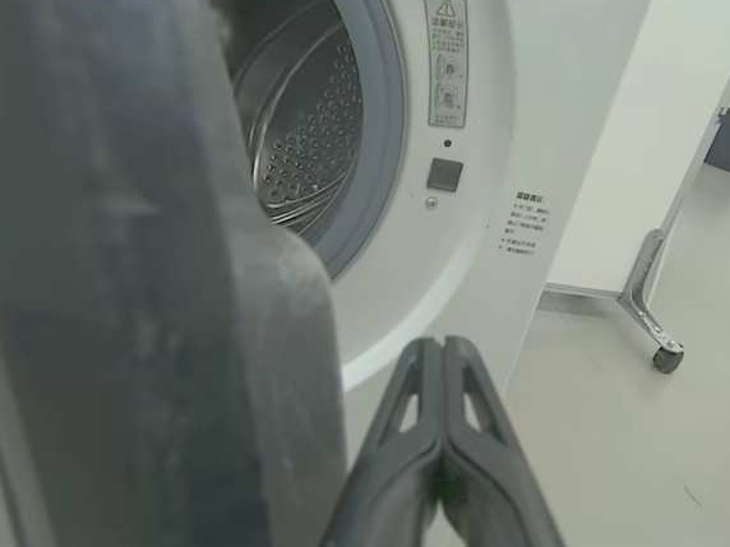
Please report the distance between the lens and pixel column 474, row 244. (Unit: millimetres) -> 421mm
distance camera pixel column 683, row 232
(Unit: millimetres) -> 1928mm
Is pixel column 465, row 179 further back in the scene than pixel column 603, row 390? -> no
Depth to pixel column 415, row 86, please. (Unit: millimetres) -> 378mm
